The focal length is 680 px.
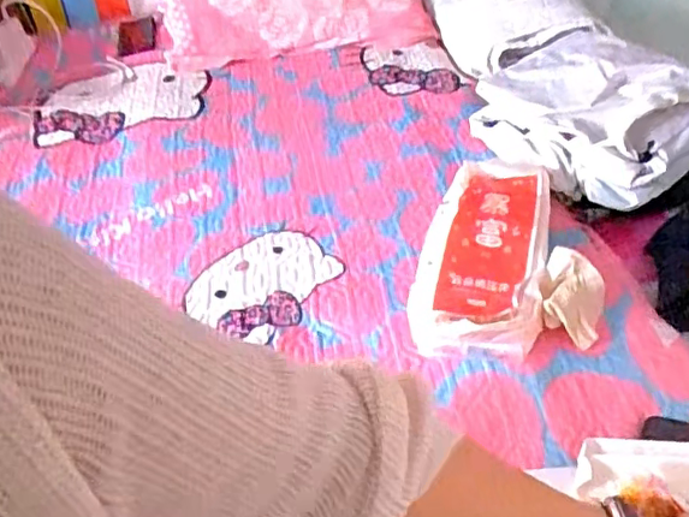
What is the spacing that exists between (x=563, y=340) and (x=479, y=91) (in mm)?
431

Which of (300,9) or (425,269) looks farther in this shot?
(300,9)

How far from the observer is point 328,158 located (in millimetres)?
1017

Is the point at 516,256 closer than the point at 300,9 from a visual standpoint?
Yes

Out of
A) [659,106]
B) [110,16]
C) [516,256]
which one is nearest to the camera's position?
[516,256]

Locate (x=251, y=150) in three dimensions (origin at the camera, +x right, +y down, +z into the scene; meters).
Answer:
(-0.139, -0.163, 1.041)

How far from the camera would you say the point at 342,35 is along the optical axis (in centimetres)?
123.0

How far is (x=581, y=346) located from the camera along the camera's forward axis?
2.307 feet

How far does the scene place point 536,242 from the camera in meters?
0.751

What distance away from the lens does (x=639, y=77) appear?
0.899 metres

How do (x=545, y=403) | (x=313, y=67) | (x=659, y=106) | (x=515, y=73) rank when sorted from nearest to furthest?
1. (x=545, y=403)
2. (x=659, y=106)
3. (x=515, y=73)
4. (x=313, y=67)

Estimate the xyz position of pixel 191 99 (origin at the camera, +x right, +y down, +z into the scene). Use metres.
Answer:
(-0.249, -0.263, 1.141)

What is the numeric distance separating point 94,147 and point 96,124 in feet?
0.134

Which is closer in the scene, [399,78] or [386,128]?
[386,128]

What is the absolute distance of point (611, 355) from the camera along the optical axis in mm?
683

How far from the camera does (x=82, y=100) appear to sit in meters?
1.158

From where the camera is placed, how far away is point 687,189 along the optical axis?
2.831 ft

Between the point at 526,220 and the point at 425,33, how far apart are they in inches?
24.04

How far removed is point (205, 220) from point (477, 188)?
0.367 metres

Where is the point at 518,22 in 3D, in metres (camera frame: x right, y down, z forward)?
(0.329, -0.445, 1.252)

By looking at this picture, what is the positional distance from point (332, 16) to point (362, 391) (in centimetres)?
102.0

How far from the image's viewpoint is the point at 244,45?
1258 mm

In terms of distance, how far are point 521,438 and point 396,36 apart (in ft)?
2.834
